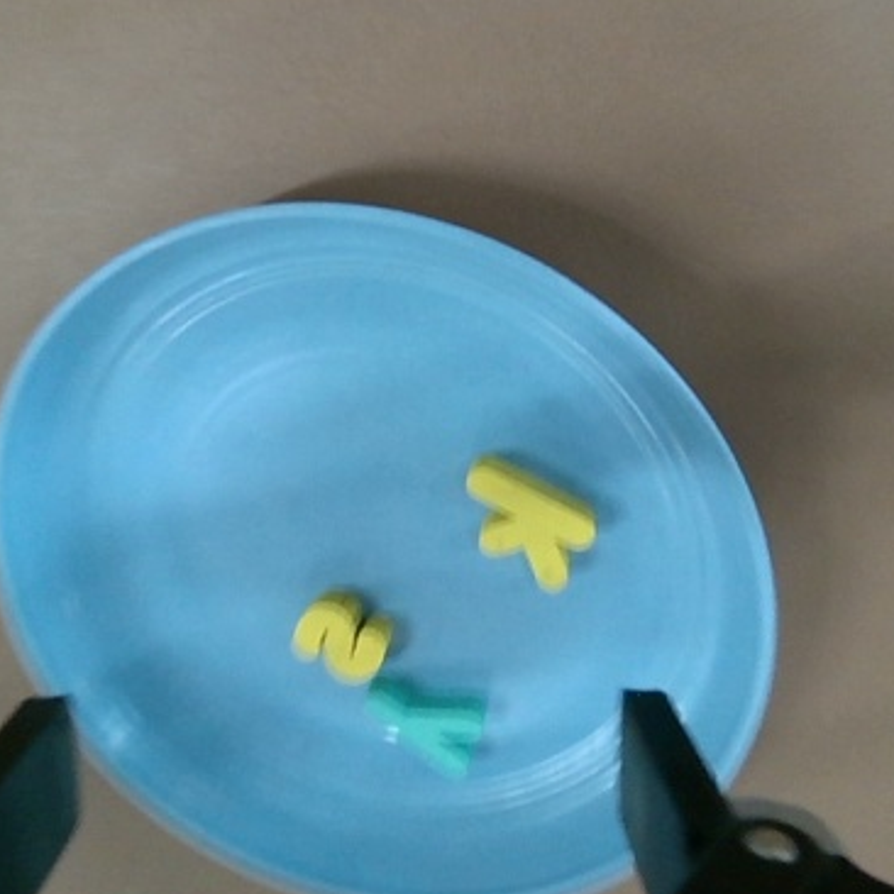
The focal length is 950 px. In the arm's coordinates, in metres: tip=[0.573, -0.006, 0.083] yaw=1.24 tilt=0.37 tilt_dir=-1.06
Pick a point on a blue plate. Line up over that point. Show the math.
Blue plate: at (186, 421)
Spot straight below the gripper: (448, 496)
Offset right in the picture: about -0.068 m
Offset up in the picture: about 0.015 m
Picture right, in the arm's axes = (cos(yaw), sin(yaw)) = (cos(1.24), sin(1.24)) = (0.325, 0.946)
Picture up, in the arm's axes = (-sin(yaw), cos(yaw)) = (-0.946, 0.325)
Move = offset right * picture right + offset up * picture up = -0.068 * (0.325, 0.946) + 0.015 * (-0.946, 0.325) = (-0.036, -0.059) m
Target = tip + move = (0.573, -0.006) + (-0.036, -0.059) = (0.537, -0.065) m
Length of the move = sqrt((-0.036)^2 + (-0.059)^2) = 0.069 m
Lined up already (within 0.02 m)? 0.069 >= 0.02, so no
